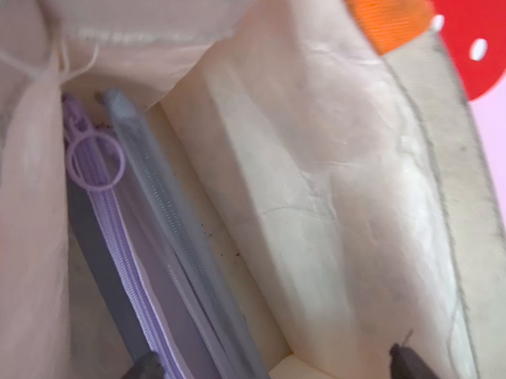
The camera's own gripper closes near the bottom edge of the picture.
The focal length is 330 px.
Looking at the image, how far left or right of the fingertips is the canvas bag at [347, 149]? [mm] Reply in plain English. In the left-right direction, the canvas bag at [347, 149] is displaced from the claw by 49 millimetres to the right.
how far do the fingers have to go forward to get to the canvas bag at [347, 149]
[mm] Reply in plain English. Projected onto the approach axis, the distance from the fingertips to the canvas bag at [347, 149] comes to 164 millimetres.
